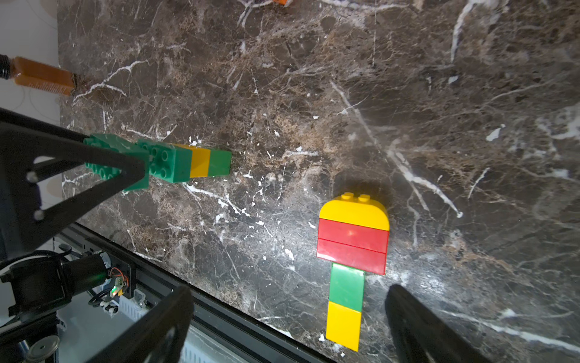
> How far is the green brick seen at (347, 277) from the end of the gripper fingers, in cm? Answer in JSON.
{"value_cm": 12.0}
> How do I reposition the tool tip sideways and up or down so it's aimed at the yellow brick seen at (343, 322), in cm? Answer in JSON. Count right and down as positive.
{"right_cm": 5.2, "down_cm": 11.7}
> What's the remaining forward stroke to the yellow brick seen at (343, 322), in cm? Answer in JSON.
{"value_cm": 5.9}
